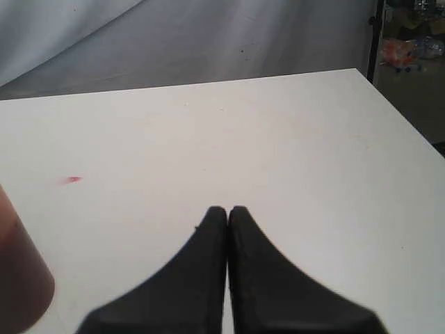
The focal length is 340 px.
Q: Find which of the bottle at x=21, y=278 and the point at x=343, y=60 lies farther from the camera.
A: Farther: the point at x=343, y=60
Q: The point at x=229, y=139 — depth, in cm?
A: Approximately 50.6 centimeters.
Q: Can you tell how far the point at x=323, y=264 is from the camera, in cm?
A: About 32.0 centimeters.
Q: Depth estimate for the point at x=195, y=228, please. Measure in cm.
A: The camera is 36.8 centimeters from the point at x=195, y=228.
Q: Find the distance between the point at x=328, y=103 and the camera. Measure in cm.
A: The depth is 57.4 centimeters.
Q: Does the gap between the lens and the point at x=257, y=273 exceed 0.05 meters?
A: yes
